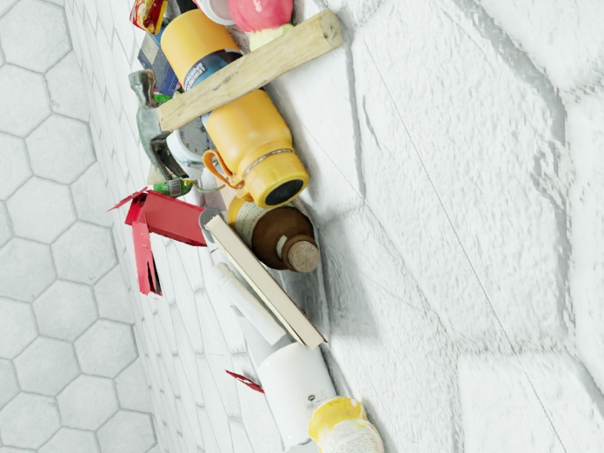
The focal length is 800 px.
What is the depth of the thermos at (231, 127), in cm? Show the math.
Edges: (169, 22), (284, 204)
Real span across the line of sight ≈ 23.2 cm
Span in the image = √((284 - 169)² + (204 - 22)²) = 215 px
Depth = focal length · real span / span in the image = 800 · 23.2 / 215 = 86.3 cm
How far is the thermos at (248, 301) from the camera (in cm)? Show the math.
Edges: (202, 211), (272, 352)
Real span across the line of sight ≈ 20.2 cm
Span in the image = √((272 - 202)² + (352 - 211)²) = 157 px
Depth = focal length · real span / span in the image = 800 · 20.2 / 157 = 102.9 cm
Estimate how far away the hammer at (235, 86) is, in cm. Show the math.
Edges: (138, 112), (335, 14)
Real span across the line of sight ≈ 21.4 cm
Span in the image = √((335 - 138)² + (112 - 14)²) = 220 px
Depth = focal length · real span / span in the image = 800 · 21.4 / 220 = 77.8 cm
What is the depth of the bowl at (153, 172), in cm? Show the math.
Edges: (162, 94), (154, 184)
Real span across the line of sight ≈ 13.4 cm
Span in the image = √((162 - 154)² + (184 - 94)²) = 90 px
Depth = focal length · real span / span in the image = 800 · 13.4 / 90 = 119.1 cm
